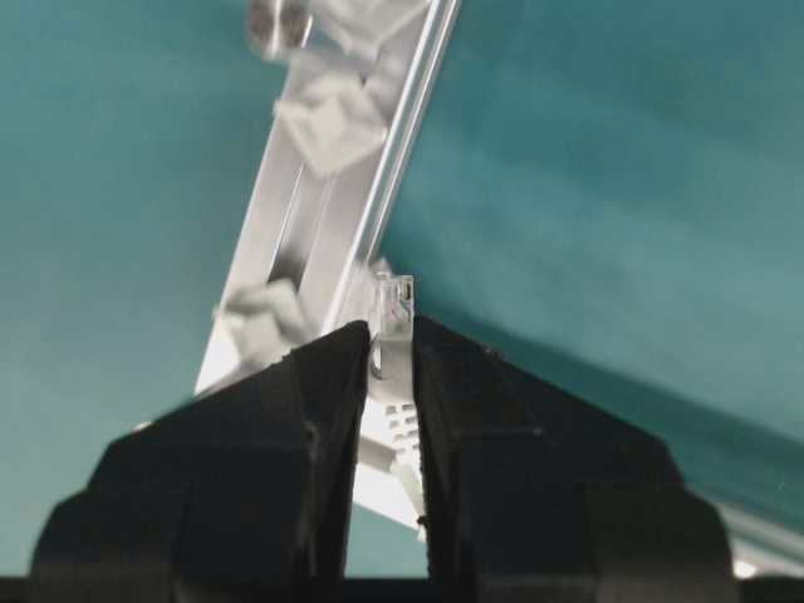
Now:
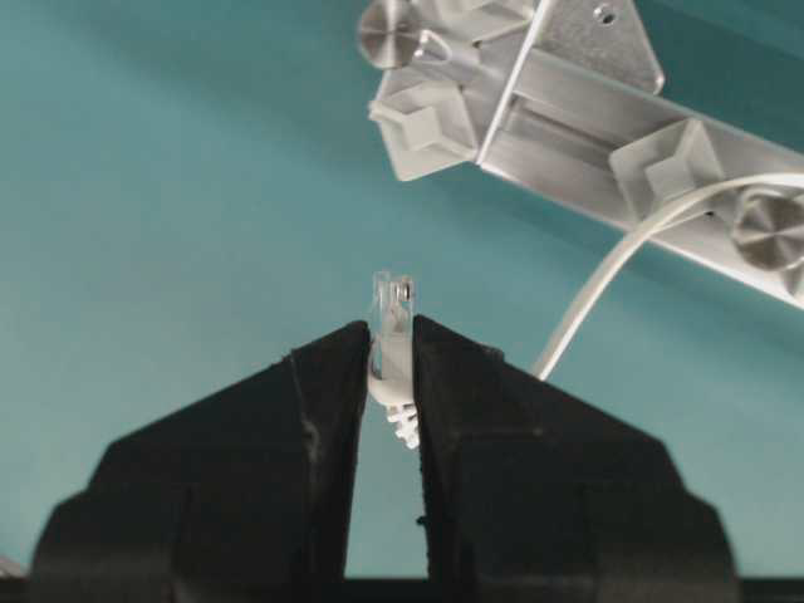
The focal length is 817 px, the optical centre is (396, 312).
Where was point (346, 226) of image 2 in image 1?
hidden
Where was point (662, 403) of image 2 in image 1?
out of view
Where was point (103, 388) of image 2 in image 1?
out of view
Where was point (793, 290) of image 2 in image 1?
hidden
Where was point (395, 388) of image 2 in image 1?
moved
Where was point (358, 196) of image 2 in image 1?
hidden
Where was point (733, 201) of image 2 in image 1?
hidden
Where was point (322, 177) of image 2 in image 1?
hidden
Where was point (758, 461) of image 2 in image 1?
out of view
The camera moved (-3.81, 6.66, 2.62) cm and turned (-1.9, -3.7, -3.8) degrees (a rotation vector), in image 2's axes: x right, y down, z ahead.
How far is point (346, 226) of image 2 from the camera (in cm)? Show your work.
In image 1: hidden, so can't triangulate
Depth by eye ≈ 23.6 cm
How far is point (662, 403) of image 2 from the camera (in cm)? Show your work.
In image 1: out of view, so can't triangulate
Depth by eye ≈ 21.8 cm
